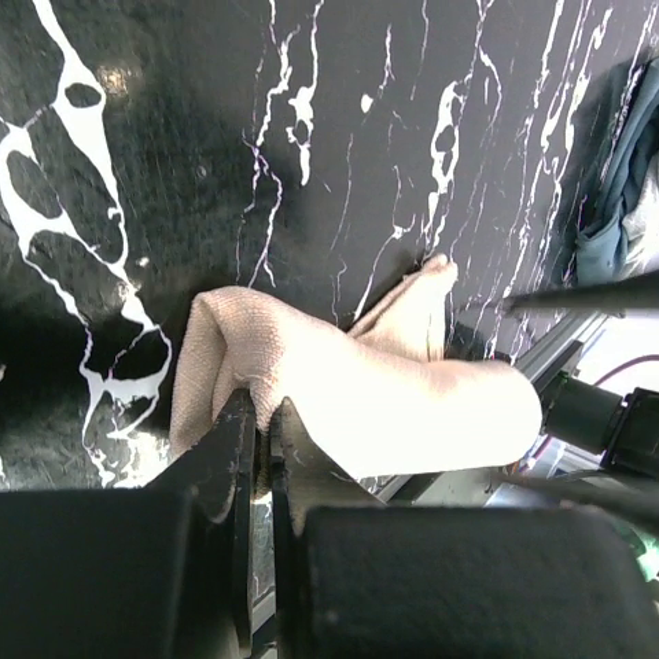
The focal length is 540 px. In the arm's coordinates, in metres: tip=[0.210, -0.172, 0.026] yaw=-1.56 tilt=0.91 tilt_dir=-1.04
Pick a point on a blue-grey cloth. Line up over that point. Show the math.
Blue-grey cloth: pixel (603, 246)
Going straight down, the gripper lands at: (219, 379)
Offset right in the picture ≈ 0.399 m
Offset up in the picture ≈ -0.041 m, after correcting for the viewing angle (in raw pixels, the point is above the landing spot)
Picture right, in the arm's axes = (cos(yaw), sin(yaw)) = (cos(-1.56), sin(-1.56)) = (0.011, -1.000)
Picture up, in the arm's axes = (-sin(yaw), cos(yaw)) = (1.000, 0.011)
Move = offset right × picture right + offset up × picture up = 0.399 × (0.011, -1.000) + (-0.041) × (1.000, 0.011) = (-0.037, -0.399) m
Target = tip + move = (0.210, -0.172) + (-0.037, -0.399) = (0.173, -0.571) m
Length of the move = √((-0.037)² + (-0.399)²) = 0.401 m
Lined up already (within 0.02 m)? 0.401 ≥ 0.02, so no
